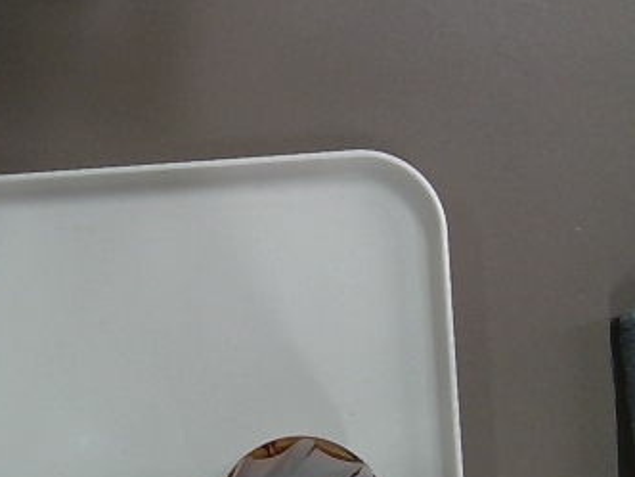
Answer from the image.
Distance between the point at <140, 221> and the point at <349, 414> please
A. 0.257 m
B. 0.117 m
B
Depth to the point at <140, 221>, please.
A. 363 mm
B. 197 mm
A
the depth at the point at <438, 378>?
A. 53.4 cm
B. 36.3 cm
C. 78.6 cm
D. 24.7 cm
B
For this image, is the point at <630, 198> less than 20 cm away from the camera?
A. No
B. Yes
A
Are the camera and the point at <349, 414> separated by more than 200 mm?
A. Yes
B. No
A
